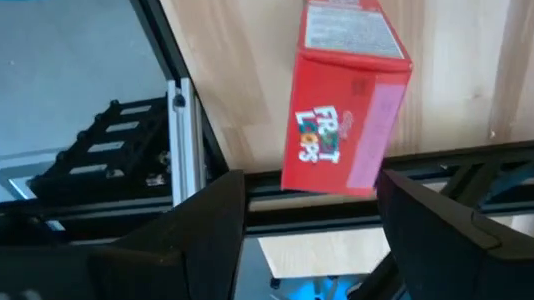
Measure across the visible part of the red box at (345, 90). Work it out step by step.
Real size ≈ 4.1 cm
Opposite edges: (293, 84), (402, 98)
Size in the image = √((402 - 293)² + (98 - 84)²) = 110 px
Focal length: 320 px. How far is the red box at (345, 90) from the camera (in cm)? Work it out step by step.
Distance = focal length · real size / size in the image = 320 · 4.1 / 110 = 11.9 cm
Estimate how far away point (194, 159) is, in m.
0.260
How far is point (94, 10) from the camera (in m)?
1.038
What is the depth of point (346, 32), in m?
0.133
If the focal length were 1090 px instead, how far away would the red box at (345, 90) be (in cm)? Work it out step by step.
Distance = focal length · real size / size in the image = 1090 · 4.1 / 110 = 40.6 cm
